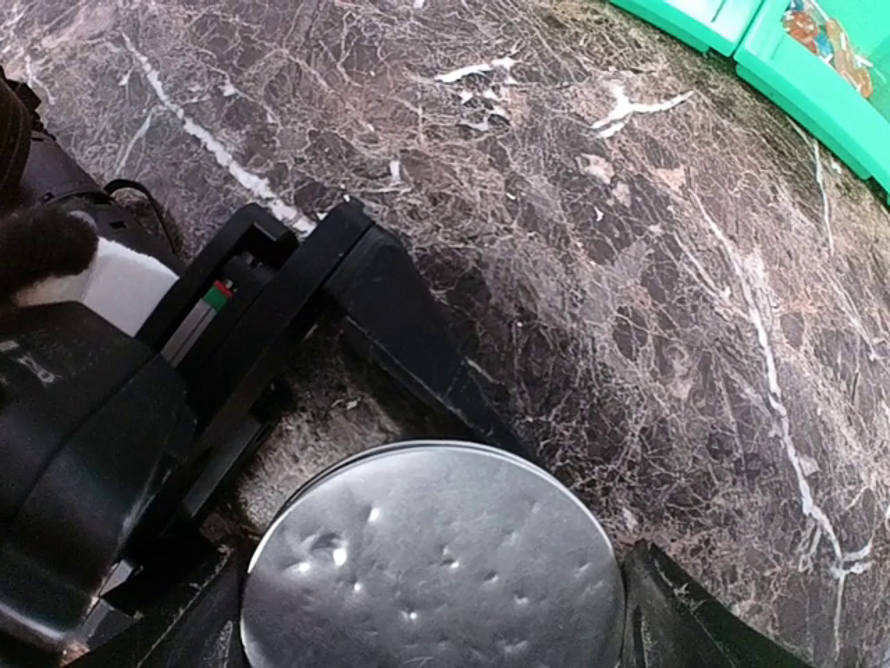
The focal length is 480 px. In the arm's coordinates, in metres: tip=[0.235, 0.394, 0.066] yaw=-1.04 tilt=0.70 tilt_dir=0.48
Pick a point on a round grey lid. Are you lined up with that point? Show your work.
Round grey lid: at (424, 555)
Going straight down, the gripper lands at: (434, 576)
Gap right in the picture ≈ -0.001 m
Gap up in the picture ≈ 0.008 m
Picture right, in the arm's axes = (cos(yaw), sin(yaw)) = (cos(-1.04), sin(-1.04)) = (0.506, -0.862)
Picture up, in the arm's axes = (-sin(yaw), cos(yaw)) = (0.862, 0.506)
Move = gap right · picture right + gap up · picture up = -0.001 · (0.506, -0.862) + 0.008 · (0.862, 0.506) = (0.006, 0.005) m
Target = tip + move = (0.235, 0.394) + (0.006, 0.005) = (0.241, 0.399) m
Distance to move = √(0.006² + 0.005²) = 0.008 m
Lined up (within 0.02 m)? 0.008 < 0.02, so yes
